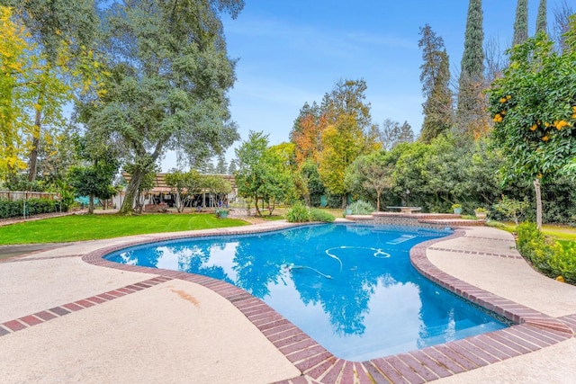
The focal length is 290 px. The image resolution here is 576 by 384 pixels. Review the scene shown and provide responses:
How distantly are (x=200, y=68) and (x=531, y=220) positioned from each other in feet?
68.4

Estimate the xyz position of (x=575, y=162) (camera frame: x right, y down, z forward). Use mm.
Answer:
(3609, -373, 3615)

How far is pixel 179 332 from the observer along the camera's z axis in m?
3.24

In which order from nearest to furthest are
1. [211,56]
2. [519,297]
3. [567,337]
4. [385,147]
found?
[567,337] < [519,297] < [211,56] < [385,147]

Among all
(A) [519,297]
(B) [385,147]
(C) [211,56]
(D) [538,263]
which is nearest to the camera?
(A) [519,297]

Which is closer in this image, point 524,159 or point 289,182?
point 524,159

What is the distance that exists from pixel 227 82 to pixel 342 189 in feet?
45.6

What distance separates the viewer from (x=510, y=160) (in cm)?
550

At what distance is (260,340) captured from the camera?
3.09 m

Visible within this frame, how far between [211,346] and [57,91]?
5785 millimetres

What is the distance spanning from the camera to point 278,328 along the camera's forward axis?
134 inches

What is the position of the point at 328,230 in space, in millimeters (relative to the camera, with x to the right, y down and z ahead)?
(2002, 1934, 14398)

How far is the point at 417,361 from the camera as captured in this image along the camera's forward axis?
2.70 metres

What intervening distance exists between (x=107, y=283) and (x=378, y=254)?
7.17m

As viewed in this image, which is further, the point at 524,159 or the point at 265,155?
the point at 265,155

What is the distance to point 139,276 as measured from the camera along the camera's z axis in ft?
18.1

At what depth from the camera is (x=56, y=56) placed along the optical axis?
6.17 m

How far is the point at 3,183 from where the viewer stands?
67.3 ft

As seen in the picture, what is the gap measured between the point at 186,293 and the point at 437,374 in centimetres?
359

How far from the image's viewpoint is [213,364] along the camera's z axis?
260 cm

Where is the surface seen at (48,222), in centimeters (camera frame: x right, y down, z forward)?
(-1243, 159, 1493)

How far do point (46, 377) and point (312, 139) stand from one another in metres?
34.3

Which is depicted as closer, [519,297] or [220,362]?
[220,362]
